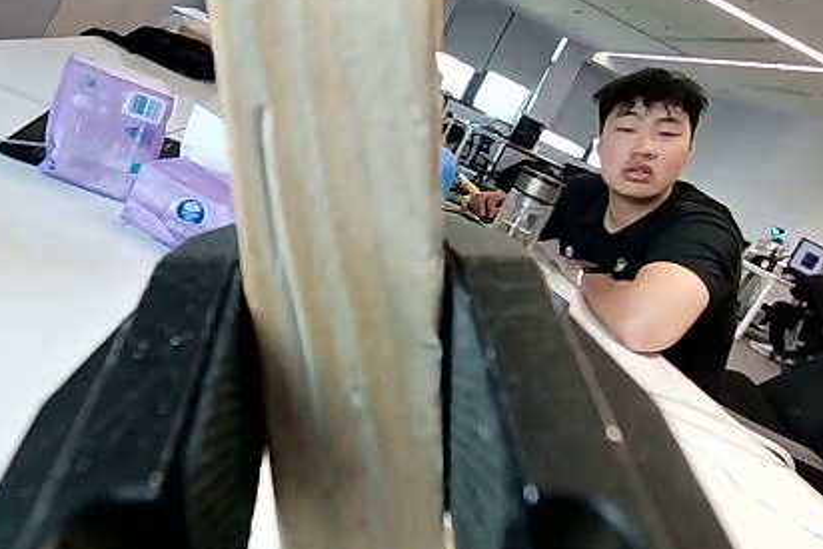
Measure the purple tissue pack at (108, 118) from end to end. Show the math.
True span ≈ 10.1 cm
Endpoints: (85, 188), (122, 79)
Span in pixels = √((122 − 85)² + (188 − 79)²) = 115 px
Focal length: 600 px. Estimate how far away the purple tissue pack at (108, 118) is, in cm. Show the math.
Distance from the camera = focal length × true span / span in pixels = 600 × 10.1 / 115 = 52.7 cm
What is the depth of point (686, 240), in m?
0.95
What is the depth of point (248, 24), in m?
0.07
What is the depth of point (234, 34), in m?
0.07
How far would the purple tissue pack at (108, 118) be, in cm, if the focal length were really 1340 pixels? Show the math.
Distance from the camera = focal length × true span / span in pixels = 1340 × 10.1 / 115 = 117.7 cm
